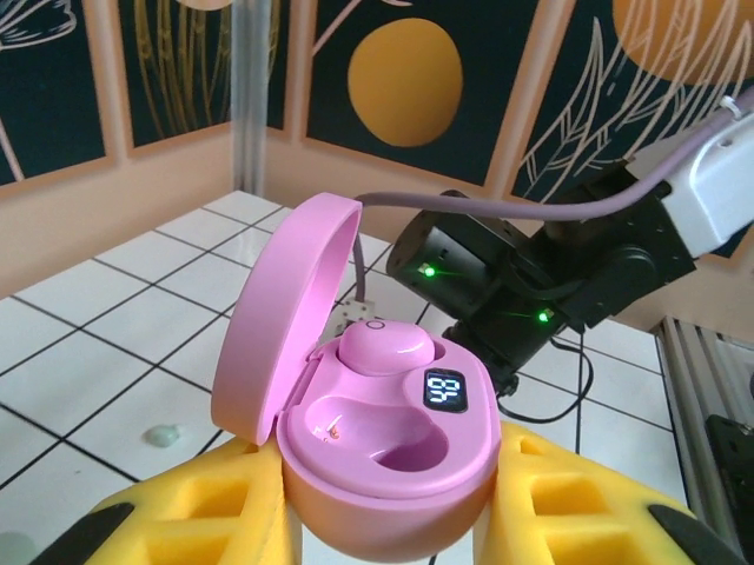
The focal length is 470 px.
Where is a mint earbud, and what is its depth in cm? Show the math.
Location: (160, 437)
Endpoints: (141, 436), (179, 436)
Apparent size = 179 - 141 = 38 px
Actual size ≈ 3.3 cm
Depth = focal length · actual size / apparent size = 470 · 3.3 / 38 = 40.8 cm
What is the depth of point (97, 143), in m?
0.55
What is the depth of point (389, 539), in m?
0.07
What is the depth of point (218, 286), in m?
0.57
